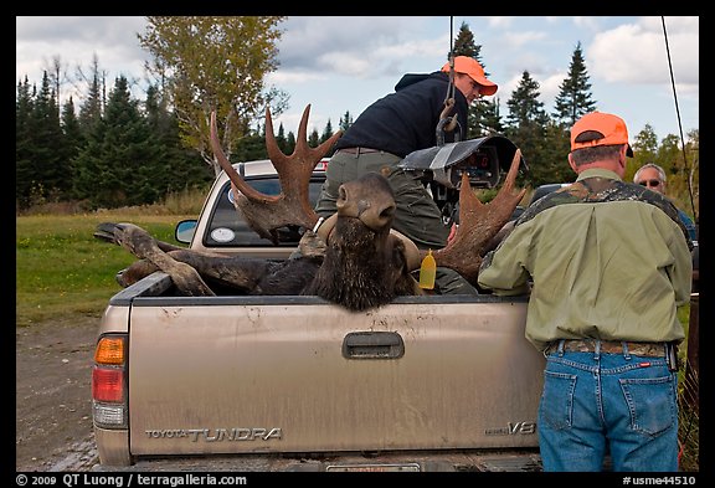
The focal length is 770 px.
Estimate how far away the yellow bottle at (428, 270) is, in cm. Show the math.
Edges: (430, 250), (425, 290)
Physical span ≈ 20.3 cm
Span in the image = √((430 − 425)² + (290 − 250)²) = 40 px
Depth = focal length × physical span ÷ span in the image = 770 × 20.3 ÷ 40 = 390.8 cm
